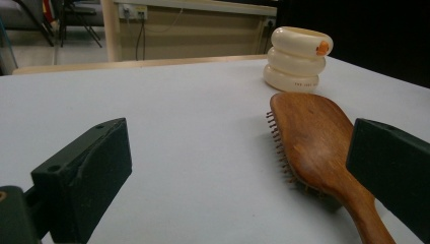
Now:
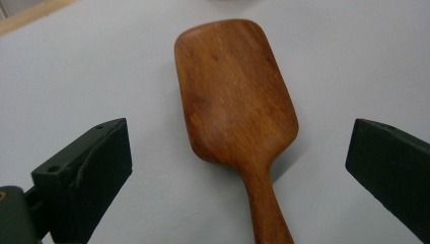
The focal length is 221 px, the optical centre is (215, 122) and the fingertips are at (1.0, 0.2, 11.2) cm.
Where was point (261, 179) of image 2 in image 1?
[371, 208]
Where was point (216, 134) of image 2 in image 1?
[322, 162]
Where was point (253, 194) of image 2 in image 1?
[364, 220]
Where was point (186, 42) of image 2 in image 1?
[283, 98]
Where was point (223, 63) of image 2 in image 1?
[318, 116]
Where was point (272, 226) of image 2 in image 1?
out of view
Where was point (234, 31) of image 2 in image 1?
[322, 100]
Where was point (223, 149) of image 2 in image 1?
[330, 175]
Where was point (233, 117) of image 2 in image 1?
[336, 152]
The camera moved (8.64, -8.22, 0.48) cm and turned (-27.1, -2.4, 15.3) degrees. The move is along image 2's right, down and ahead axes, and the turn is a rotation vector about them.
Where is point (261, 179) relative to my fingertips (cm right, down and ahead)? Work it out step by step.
Match in image 1: (371, 208)
Lens distortion: small
Corrected for the turn = (371, 208) rotated by (27.1, 2.4, -15.3) degrees = (385, 56)
Shift in x = 385 - 261 = 124 px
Pixels from centre = 385 - 215 = 170 px
Depth = (focal length × move right - pixels from centre × move ahead) / shift = (221 × 8.64 - 170 × 0.48) / 124 = (1909.44 - 81.6) / 124 = 1827.84 / 124 = 14.7 cm
Right of the camera = (x - centre x) × depth / focal length = (261 - 215) × 14.7 / 221 = 3.1 cm
Down from the camera = (y - centre y) × depth / focal length = (179 - 122) × 14.7 / 221 = 3.8 cm
Offset = (right, down, depth) - fingertips = (3.1, 3.8, 14.7) - (1.0, 0.2, 11.2) = (2.1, 3.6, 3.5) cm
Between the fingers? no
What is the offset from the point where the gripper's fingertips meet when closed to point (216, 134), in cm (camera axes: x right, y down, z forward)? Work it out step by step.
Match in image 1: (322, 162)
Lens distortion: small
Corrected for the turn = (322, 162) rotated by (27.1, 2.4, -15.3) degrees = (333, 22)
Shift in x = 333 - 216 = 117 px
Pixels from centre = 333 - 215 = 118 px
Depth = (focal length × move right - pixels from centre × move ahead) / shift = (221 × 8.64 - 118 × 0.48) / 117 = (1909.44 - 56.64) / 117 = 1852.8 / 117 = 15.8 cm
Right of the camera = (x - centre x) × depth / focal length = (216 - 215) × 15.8 / 221 = 0.1 cm
Down from the camera = (y - centre y) × depth / focal length = (134 - 122) × 15.8 / 221 = 0.9 cm
Offset = (right, down, depth) - fingertips = (0.1, 0.9, 15.8) - (1.0, 0.2, 11.2) = (-0.9, 0.7, 4.6) cm
Between the fingers? no
